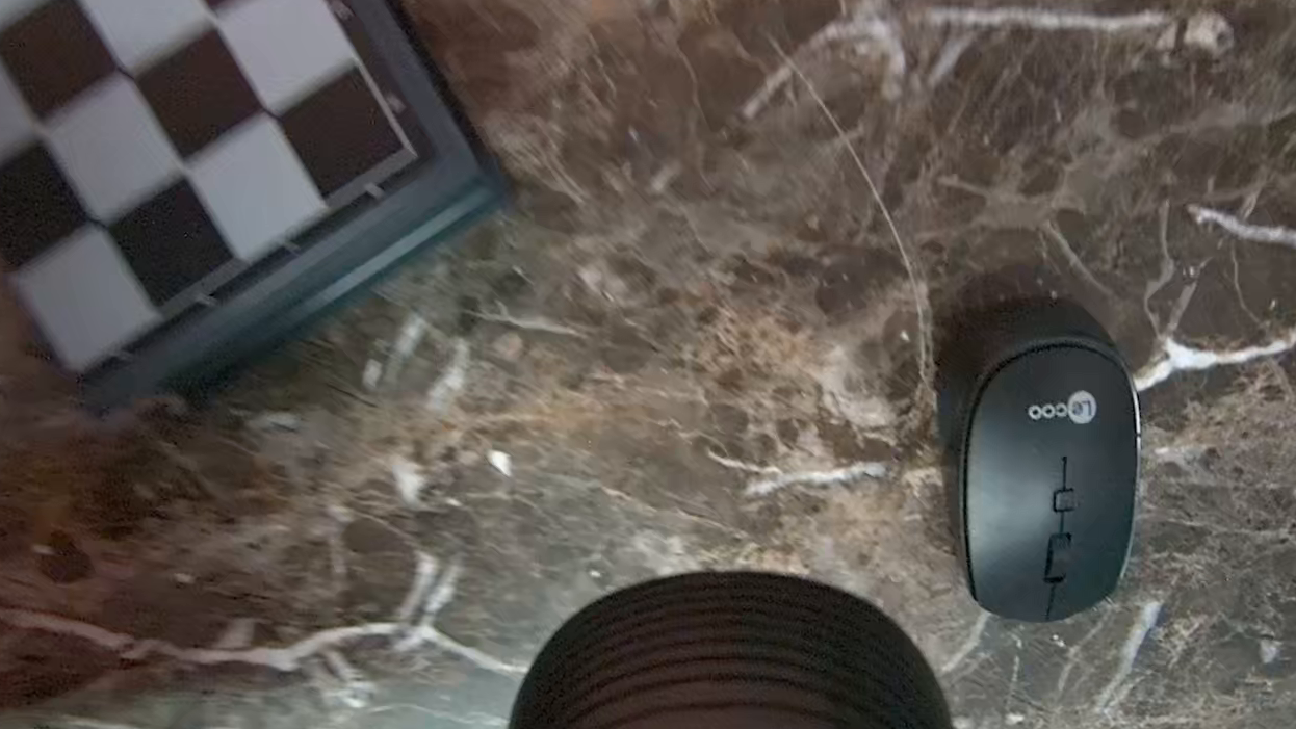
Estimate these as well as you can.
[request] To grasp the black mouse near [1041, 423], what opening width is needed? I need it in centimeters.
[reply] Approx. 5.8 cm
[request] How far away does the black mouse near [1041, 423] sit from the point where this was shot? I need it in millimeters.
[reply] Approx. 212 mm
